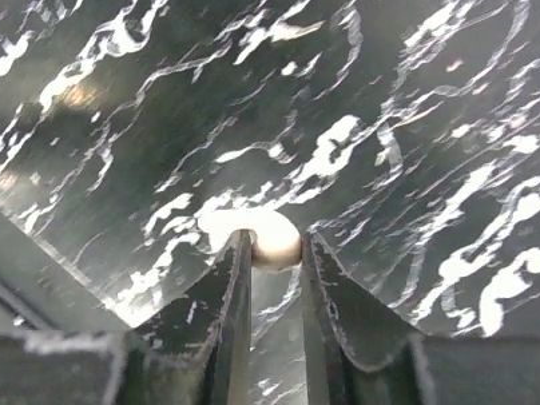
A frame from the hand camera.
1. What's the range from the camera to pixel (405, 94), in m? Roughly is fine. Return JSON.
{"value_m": 0.38}
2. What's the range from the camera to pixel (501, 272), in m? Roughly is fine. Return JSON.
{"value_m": 0.39}
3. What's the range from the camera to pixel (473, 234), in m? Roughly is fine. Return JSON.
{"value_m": 0.39}
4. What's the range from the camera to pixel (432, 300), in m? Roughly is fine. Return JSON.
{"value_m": 0.38}
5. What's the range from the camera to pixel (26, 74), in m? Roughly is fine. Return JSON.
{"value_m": 0.33}
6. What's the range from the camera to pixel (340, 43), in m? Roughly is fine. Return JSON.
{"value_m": 0.37}
